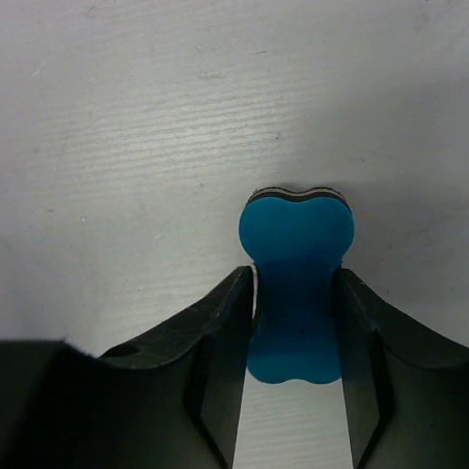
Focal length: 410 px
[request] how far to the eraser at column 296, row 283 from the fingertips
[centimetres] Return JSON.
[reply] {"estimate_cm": 1.3}
